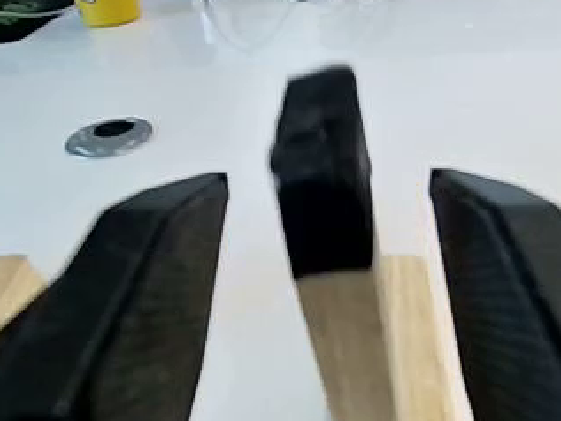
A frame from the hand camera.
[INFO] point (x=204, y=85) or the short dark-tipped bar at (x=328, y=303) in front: The short dark-tipped bar at (x=328, y=303).
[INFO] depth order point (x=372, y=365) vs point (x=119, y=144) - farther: Point (x=119, y=144).
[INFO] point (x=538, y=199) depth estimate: 7.7 cm.
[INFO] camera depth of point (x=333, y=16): 59.7 cm.
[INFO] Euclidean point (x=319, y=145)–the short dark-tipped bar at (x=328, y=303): 2.5 cm.
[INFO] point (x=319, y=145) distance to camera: 7.3 cm.
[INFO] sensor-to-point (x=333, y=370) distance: 9.2 cm.
